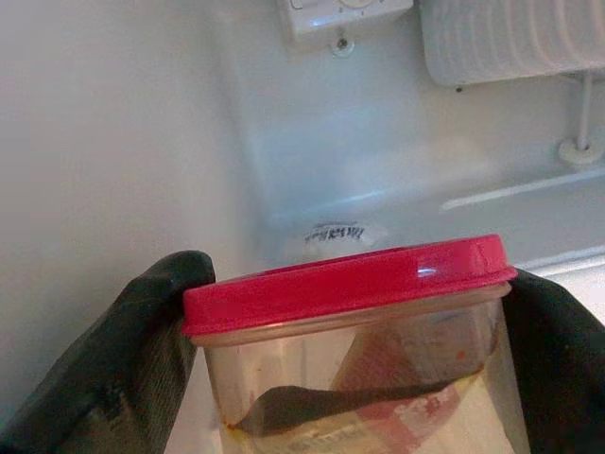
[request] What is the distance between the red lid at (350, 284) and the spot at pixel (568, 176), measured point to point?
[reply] 13.1 in
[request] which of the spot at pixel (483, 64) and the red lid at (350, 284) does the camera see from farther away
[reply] the spot at pixel (483, 64)
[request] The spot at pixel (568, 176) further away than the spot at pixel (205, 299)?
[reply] yes
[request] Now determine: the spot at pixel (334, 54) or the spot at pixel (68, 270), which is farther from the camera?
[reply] the spot at pixel (334, 54)
